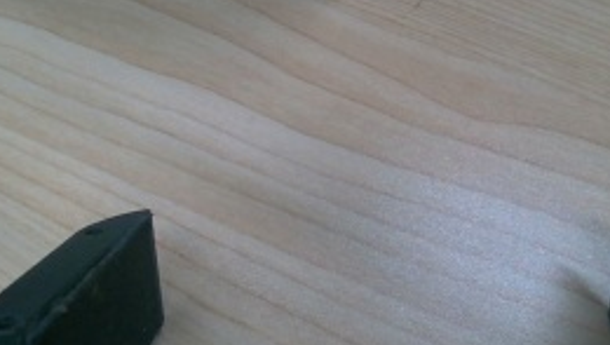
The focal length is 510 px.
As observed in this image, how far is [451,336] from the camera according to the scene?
8.3 cm

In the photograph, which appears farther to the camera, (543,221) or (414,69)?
(414,69)

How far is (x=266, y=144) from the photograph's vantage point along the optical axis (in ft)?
0.34

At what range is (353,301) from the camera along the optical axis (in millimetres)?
87

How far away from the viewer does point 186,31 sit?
0.404 feet

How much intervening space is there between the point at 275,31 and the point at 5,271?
0.244 ft

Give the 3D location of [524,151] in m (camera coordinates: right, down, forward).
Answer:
(0.044, -0.004, 0.101)

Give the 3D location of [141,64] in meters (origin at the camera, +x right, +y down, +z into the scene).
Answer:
(-0.037, -0.024, 0.118)

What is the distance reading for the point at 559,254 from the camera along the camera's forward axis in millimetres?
89

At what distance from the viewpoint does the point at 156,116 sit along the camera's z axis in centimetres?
11.1

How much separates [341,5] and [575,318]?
0.282 feet

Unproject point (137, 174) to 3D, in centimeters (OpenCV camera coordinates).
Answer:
(-3.3, 0.1, 10.3)

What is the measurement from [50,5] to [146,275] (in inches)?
3.52

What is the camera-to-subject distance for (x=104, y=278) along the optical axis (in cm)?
6.2

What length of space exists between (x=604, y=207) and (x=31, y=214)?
0.357 ft

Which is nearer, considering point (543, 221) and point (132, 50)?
point (543, 221)

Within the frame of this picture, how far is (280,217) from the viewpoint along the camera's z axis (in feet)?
0.32

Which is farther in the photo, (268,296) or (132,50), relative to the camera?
(132,50)

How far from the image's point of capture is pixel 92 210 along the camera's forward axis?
0.10 metres

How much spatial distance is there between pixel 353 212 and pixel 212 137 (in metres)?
0.03

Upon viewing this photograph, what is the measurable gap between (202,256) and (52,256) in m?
0.03
